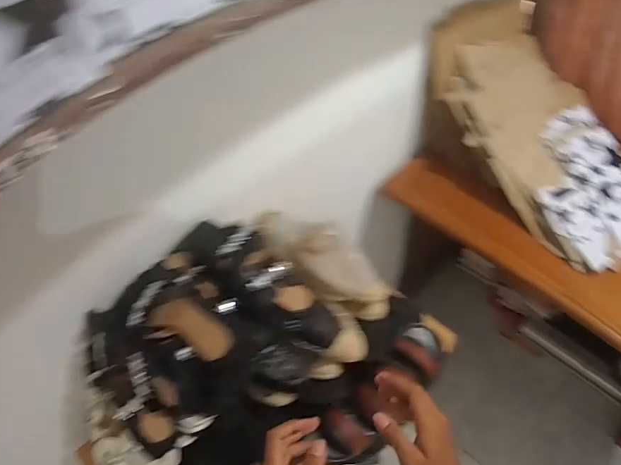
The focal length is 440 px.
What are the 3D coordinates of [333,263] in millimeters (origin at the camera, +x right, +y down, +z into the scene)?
(39, 53, 745)

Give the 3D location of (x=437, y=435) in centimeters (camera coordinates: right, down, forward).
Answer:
(12.8, 20.8, 39.8)

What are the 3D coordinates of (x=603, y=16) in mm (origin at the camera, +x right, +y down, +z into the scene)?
(848, -655, 951)

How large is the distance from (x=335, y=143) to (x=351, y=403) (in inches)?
21.74

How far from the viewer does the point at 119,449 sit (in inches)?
23.76

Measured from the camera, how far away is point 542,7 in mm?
1125

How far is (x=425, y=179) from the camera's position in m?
1.119

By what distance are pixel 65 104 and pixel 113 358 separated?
56.7cm

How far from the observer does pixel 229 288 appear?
2.148 ft

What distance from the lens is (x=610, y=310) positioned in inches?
32.74

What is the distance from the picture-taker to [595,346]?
133.7 centimetres

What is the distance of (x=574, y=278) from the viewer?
88.0 centimetres

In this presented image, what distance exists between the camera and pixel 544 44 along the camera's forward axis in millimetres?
1180

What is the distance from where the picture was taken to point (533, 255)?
3.045 feet

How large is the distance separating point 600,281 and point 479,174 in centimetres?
40.6

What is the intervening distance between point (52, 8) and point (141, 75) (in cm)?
6.7

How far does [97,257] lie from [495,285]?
1.438 meters
